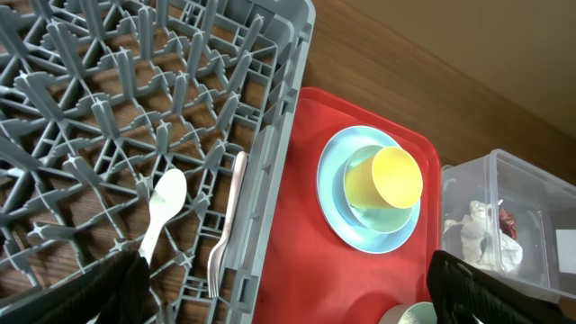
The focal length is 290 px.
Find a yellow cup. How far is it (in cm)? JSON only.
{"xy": [382, 181], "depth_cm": 33.8}
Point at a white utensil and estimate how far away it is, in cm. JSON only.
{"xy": [214, 259], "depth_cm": 31.3}
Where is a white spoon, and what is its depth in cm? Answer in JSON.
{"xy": [168, 194], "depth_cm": 29.1}
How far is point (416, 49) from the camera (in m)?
0.572
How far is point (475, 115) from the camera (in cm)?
59.6
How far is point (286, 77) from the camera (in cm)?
33.6
